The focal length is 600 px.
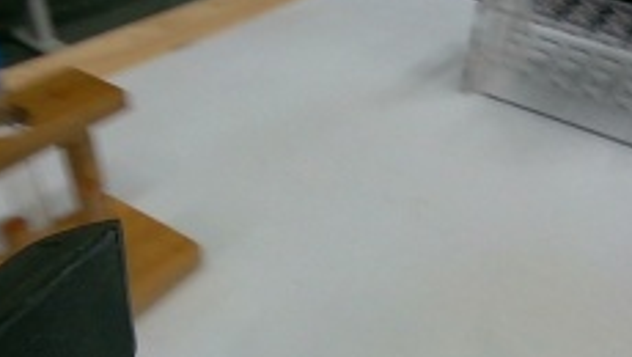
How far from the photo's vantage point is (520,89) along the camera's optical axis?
1.428 feet

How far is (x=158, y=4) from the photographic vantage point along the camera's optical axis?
2111 mm

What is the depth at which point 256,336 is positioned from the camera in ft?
0.855

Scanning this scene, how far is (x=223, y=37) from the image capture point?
509 millimetres

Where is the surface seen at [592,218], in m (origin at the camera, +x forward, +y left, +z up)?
(0.337, -0.162, -0.023)

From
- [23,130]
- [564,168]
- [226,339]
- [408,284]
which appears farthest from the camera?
[564,168]

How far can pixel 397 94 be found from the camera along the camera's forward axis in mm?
444

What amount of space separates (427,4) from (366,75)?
176 millimetres

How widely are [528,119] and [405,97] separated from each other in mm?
91

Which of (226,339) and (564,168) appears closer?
(226,339)

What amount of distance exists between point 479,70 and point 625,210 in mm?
152

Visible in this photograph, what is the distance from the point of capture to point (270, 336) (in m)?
0.261

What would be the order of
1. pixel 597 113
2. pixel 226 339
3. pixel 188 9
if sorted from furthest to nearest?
pixel 188 9, pixel 597 113, pixel 226 339

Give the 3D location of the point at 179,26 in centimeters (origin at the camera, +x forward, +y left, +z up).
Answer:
(56.6, 12.3, 13.9)

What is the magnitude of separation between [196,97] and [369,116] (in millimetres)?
121

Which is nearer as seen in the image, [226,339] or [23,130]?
[23,130]

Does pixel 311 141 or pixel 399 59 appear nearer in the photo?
pixel 311 141

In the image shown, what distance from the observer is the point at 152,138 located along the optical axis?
0.382 metres

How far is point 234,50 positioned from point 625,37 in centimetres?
28.9

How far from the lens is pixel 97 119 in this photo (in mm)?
249

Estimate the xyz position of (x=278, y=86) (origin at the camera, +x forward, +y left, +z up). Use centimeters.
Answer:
(44.5, 2.6, 6.7)

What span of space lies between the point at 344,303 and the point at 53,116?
5.76 inches

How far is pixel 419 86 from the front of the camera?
45.7 cm
